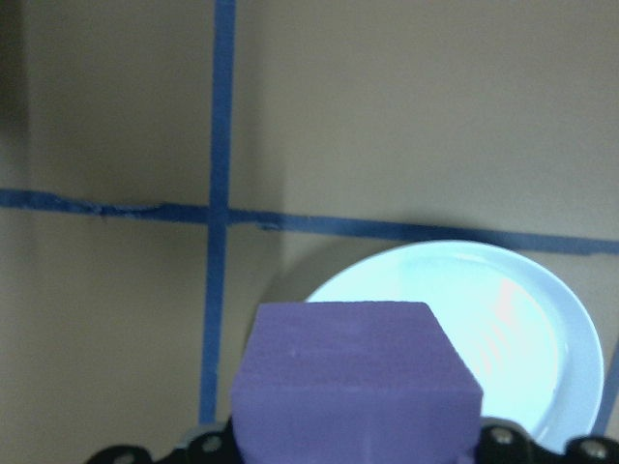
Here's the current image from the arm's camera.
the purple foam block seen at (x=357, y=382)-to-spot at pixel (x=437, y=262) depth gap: 4.6 inches
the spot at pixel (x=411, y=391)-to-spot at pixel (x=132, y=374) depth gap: 5.3 inches
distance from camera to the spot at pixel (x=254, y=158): 8.9 inches
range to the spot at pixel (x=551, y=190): 9.2 inches
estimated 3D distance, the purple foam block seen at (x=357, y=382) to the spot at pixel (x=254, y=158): 5.3 inches
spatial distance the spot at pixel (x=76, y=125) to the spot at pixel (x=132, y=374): 5.5 inches
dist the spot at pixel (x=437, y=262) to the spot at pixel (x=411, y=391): 5.1 inches
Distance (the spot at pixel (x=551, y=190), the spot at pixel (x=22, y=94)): 10.7 inches
